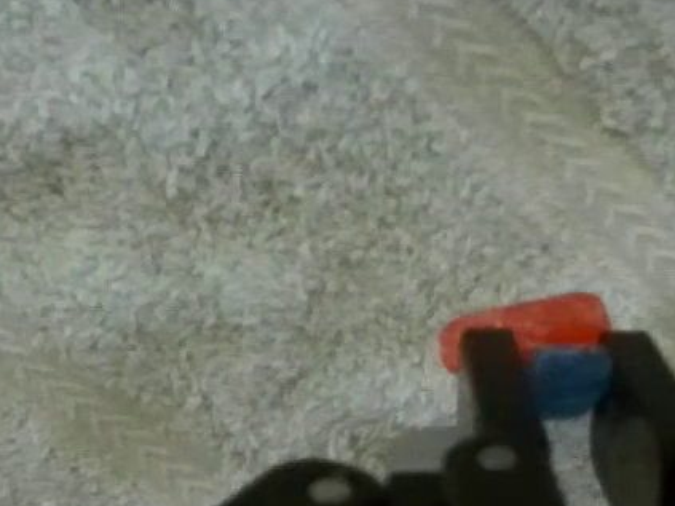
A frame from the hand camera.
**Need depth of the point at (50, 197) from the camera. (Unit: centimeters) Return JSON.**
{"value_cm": 19.6}

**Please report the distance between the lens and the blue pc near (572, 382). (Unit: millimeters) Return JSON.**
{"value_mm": 165}

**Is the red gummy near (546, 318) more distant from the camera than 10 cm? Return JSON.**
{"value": true}

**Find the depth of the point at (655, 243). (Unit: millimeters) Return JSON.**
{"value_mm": 206}

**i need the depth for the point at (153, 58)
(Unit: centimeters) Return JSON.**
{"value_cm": 18.8}

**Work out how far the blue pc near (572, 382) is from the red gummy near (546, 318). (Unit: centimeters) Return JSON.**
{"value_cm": 1.6}

